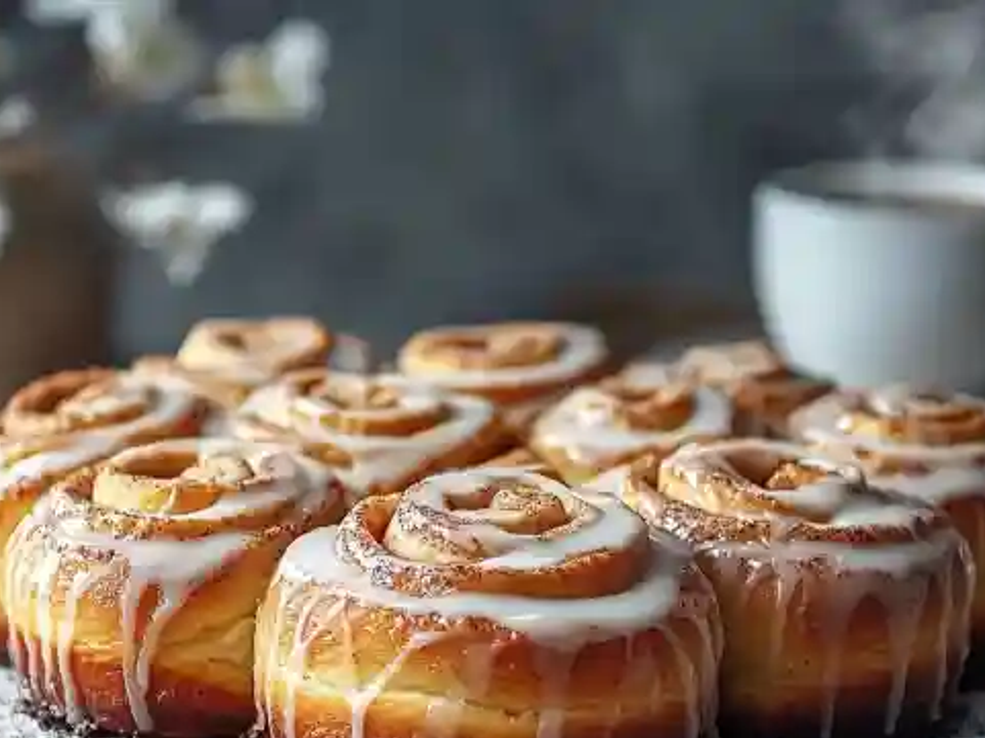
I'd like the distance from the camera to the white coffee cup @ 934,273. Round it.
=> Approximately 101 centimetres.
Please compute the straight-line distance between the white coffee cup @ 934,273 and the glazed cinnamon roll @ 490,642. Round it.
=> ~34 centimetres
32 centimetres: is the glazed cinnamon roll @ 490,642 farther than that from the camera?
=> yes
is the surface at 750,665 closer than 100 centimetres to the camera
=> yes
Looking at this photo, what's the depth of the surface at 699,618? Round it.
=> I'd say 73 centimetres.
